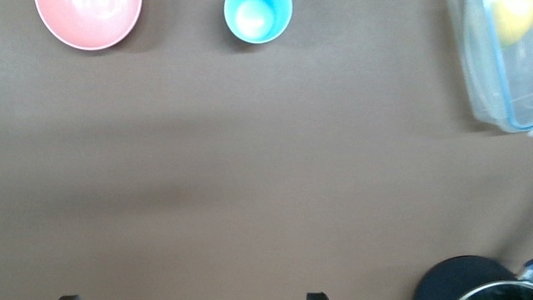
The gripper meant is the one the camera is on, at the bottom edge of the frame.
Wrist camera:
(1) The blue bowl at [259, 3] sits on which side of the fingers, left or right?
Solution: The blue bowl at [259, 3]? right.
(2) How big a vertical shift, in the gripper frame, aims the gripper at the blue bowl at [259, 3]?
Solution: Estimate: 22.6 cm up.
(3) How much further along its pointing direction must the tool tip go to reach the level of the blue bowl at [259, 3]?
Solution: 36.6 cm along the approach axis.
